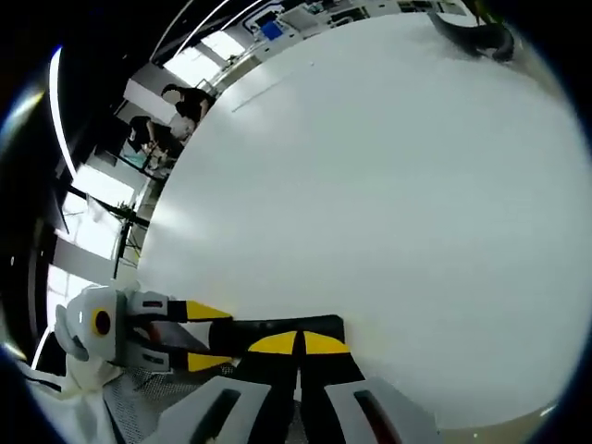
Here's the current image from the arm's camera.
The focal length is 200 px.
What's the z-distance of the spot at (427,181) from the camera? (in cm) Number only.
12.5
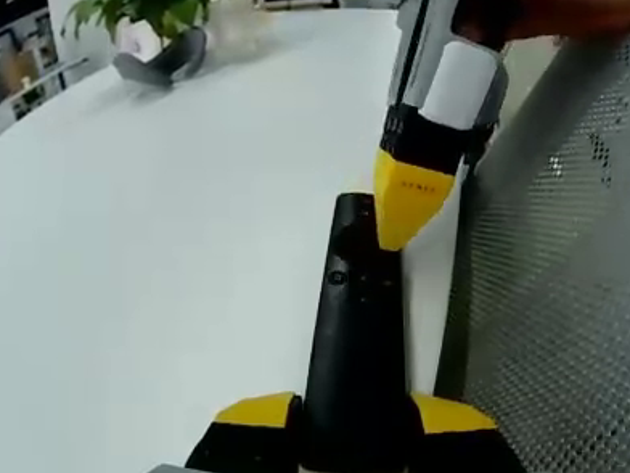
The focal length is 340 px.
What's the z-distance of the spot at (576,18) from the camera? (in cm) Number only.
9.5
